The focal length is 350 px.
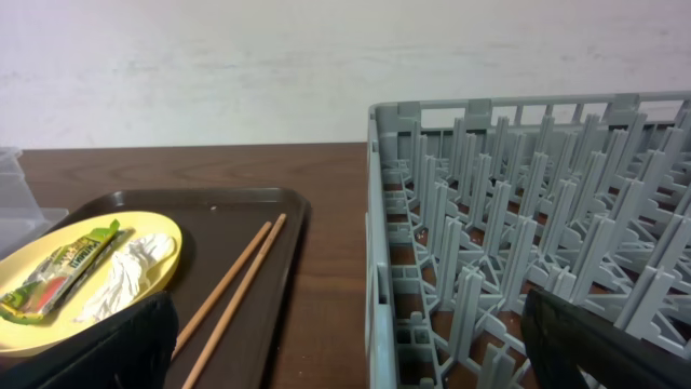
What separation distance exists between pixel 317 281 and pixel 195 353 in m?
0.12

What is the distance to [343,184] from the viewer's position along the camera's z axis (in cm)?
48.8

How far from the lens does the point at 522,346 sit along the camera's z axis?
24.6 centimetres

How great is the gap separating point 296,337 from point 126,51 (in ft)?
1.78

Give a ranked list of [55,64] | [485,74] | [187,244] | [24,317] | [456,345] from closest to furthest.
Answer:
[456,345] → [24,317] → [187,244] → [485,74] → [55,64]

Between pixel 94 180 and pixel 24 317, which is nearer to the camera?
pixel 24 317

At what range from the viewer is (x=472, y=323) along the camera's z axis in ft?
0.75

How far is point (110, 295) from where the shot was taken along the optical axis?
0.977 feet

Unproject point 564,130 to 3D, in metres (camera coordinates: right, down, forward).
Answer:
(0.281, -0.079, 0.440)

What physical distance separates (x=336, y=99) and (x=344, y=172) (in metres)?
0.13

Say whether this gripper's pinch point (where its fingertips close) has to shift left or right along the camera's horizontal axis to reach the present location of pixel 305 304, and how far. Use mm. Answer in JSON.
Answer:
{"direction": "left", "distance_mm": 33}

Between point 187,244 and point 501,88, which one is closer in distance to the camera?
point 187,244

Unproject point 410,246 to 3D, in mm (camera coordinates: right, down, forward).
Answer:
(70, 55, 360)

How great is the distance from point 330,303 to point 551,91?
0.48 metres

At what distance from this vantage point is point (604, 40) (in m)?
0.50

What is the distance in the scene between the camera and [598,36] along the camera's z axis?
0.49 meters

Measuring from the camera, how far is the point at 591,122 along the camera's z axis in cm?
42.8

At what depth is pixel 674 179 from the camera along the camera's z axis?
0.40 metres

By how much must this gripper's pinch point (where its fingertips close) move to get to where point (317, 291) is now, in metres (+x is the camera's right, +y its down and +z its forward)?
(-0.022, 0.056, 0.228)

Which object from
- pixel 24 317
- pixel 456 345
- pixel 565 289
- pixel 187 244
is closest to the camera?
pixel 456 345

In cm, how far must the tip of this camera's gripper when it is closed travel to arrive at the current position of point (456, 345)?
17.7

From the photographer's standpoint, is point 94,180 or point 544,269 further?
point 94,180

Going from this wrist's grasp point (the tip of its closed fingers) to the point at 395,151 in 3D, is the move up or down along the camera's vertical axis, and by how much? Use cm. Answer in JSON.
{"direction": "up", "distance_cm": 9.2}

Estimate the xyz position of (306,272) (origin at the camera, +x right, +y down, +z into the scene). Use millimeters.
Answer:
(-36, 78, 344)

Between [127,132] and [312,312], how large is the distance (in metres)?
0.54

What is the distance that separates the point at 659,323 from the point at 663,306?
0.087 feet

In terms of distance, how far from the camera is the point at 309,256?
36.5 centimetres
